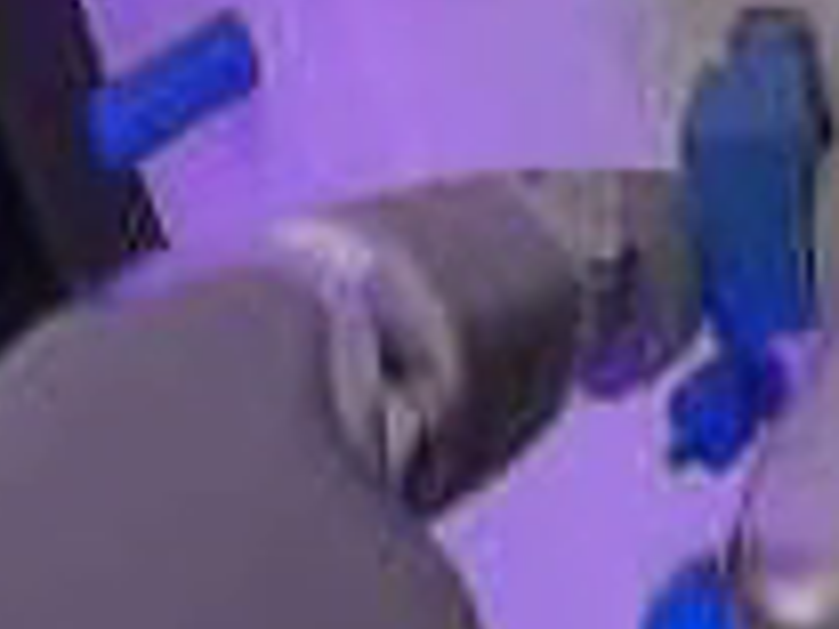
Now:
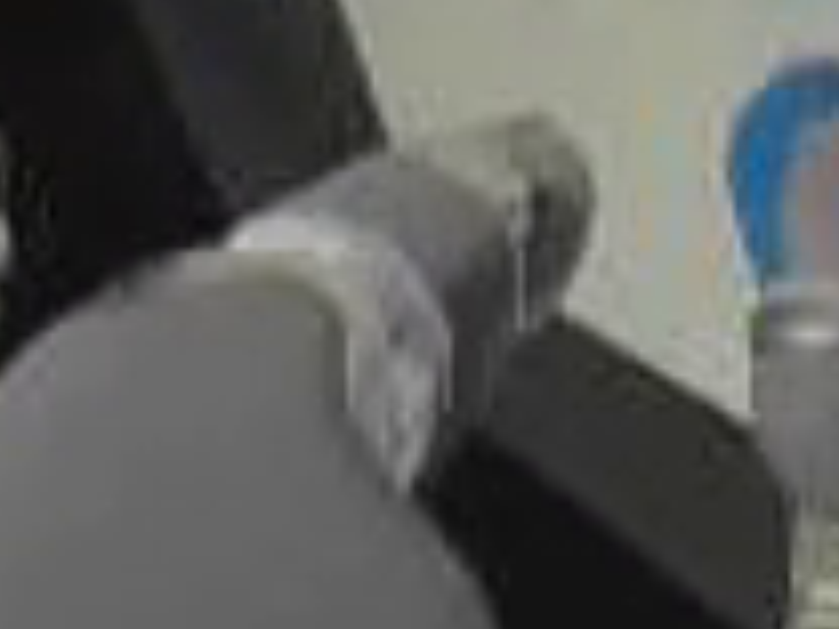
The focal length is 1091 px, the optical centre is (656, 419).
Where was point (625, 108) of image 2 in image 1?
[537, 566]
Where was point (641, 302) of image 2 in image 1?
out of view
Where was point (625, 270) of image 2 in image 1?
out of view
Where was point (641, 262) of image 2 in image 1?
out of view
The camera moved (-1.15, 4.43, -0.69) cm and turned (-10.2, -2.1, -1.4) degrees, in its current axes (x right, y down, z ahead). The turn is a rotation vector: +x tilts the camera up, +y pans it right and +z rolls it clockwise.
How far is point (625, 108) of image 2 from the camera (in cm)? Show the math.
In image 1: (537, 566)
Lens distortion: too large to triangulate
Depth by eye ≈ 27.4 cm
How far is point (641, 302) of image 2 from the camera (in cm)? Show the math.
In image 1: out of view, so can't triangulate
Depth by eye ≈ 32.5 cm
